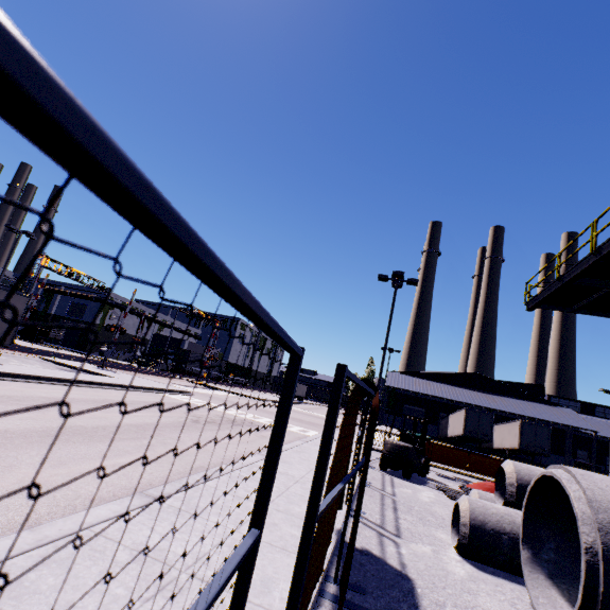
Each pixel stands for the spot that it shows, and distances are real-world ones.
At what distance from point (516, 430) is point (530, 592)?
1387 inches

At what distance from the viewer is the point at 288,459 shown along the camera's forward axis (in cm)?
972

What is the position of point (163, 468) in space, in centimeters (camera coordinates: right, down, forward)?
(-304, 352, 712)

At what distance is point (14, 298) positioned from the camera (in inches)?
654

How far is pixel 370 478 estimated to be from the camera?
10597mm

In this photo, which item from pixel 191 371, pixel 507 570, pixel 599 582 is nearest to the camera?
pixel 599 582

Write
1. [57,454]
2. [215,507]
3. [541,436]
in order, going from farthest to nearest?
1. [541,436]
2. [57,454]
3. [215,507]

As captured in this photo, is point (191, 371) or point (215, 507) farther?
point (191, 371)

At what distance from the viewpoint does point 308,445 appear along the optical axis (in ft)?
44.2

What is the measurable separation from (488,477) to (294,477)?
1402 cm

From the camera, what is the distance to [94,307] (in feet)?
187

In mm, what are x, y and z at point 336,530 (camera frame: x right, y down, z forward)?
(497, 3596, 5285)

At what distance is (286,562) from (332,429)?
3490 millimetres

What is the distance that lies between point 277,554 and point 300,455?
23.0 feet

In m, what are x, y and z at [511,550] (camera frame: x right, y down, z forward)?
(3.43, 4.09, 5.59)

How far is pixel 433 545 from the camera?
6.10m

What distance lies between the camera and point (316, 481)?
148 cm

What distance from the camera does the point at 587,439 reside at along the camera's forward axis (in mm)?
49142

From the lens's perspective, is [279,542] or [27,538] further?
[279,542]

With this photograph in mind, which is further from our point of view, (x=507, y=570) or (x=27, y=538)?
(x=507, y=570)

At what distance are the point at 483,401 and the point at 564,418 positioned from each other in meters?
9.21

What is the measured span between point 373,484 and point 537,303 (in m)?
9.65

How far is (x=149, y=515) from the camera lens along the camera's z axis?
4.28 metres
